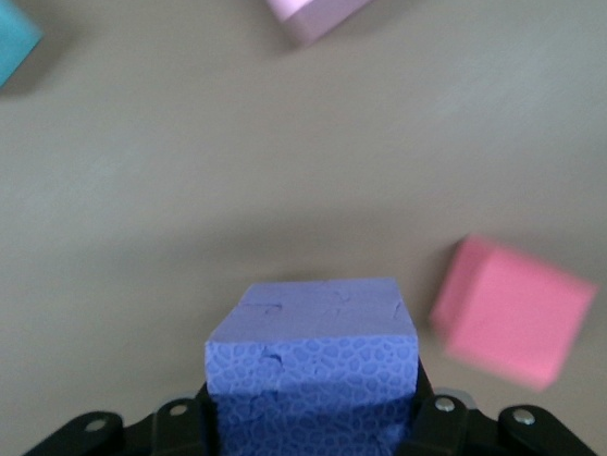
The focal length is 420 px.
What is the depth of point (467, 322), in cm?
22.1
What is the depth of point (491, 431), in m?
0.109
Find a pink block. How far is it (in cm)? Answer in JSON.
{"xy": [508, 312], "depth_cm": 21.9}
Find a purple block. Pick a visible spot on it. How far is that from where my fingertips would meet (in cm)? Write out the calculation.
Where the fingertips would meet: pixel (323, 361), depth ≈ 16.4 cm
Purple block: pixel (312, 361), depth ≈ 11.7 cm
Ahead = object depth - fingertip depth = 11.7 - 16.4 = -4.7 cm
Right of the fingertips ≈ 0.0 cm
Down from the fingertips ≈ -1.7 cm
Straight-line distance = sqrt(ahead^2 + right^2 + down^2) = sqrt((-4.7)^2 + 0.0^2 + (-1.7)^2) = 5.0 cm
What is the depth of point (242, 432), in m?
0.118
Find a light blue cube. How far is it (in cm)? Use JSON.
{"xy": [20, 35], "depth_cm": 27.9}
